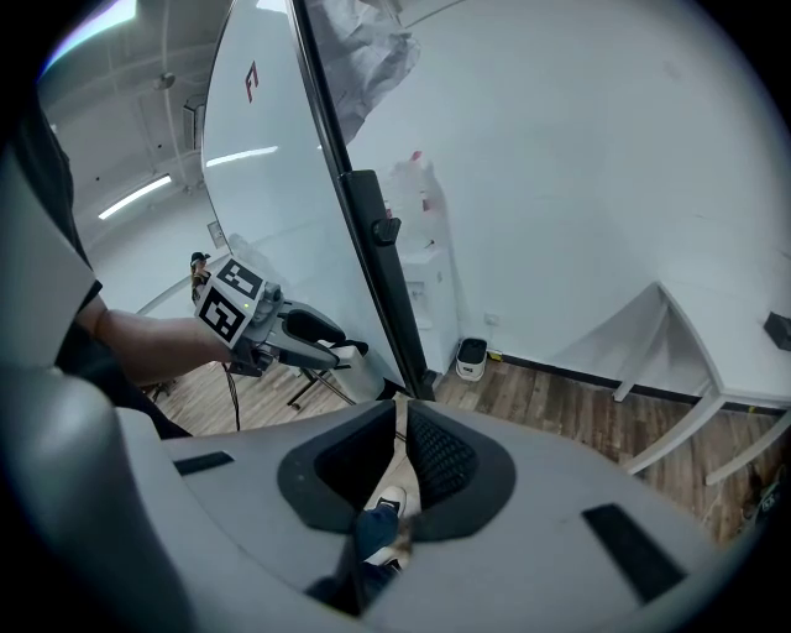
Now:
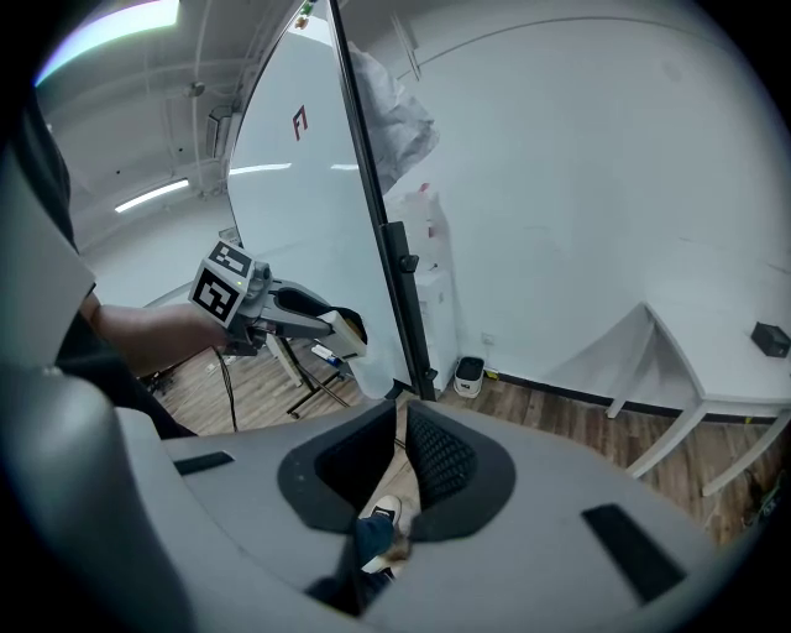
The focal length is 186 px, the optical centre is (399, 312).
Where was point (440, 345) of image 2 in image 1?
[440, 327]
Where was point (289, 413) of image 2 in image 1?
[290, 405]
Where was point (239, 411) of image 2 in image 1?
[241, 405]
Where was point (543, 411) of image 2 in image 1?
[549, 393]
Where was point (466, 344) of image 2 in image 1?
[468, 325]
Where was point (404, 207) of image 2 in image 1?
[395, 178]
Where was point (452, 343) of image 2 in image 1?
[453, 324]
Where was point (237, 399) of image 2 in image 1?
[240, 394]
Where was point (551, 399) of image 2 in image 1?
[557, 382]
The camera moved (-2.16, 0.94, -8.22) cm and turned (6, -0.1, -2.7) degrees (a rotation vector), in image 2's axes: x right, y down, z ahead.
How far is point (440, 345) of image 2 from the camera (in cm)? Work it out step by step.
Same point in image 1: (440, 327)
Lens distortion: small
Without the rotation = (440, 327) rotated by (-6, 0.1, 2.7) degrees = (440, 349)
Disparity in y = 349 − 345 = 4 px, too small to triangulate
Depth ≈ 118.4 cm
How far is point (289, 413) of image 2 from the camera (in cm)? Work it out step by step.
Same point in image 1: (290, 405)
Lens distortion: too large to triangulate
Depth ≈ 130.2 cm
